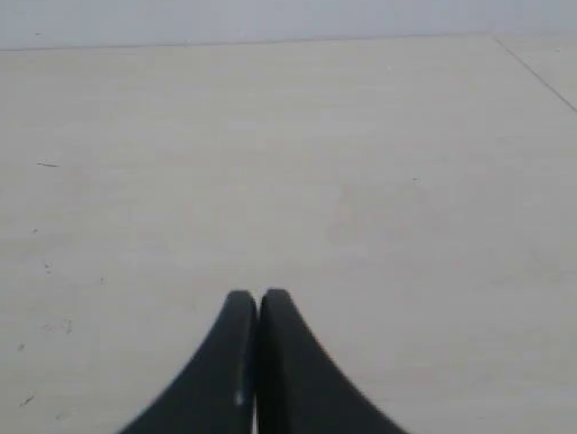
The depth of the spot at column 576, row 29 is 0.667 m.
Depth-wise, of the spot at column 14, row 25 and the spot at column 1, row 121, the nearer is the spot at column 1, row 121.
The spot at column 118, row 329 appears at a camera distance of 0.300 m.
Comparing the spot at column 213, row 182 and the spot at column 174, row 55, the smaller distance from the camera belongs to the spot at column 213, row 182.
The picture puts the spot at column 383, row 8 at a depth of 0.613 m.
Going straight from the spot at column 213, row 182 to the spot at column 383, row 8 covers 0.330 m.
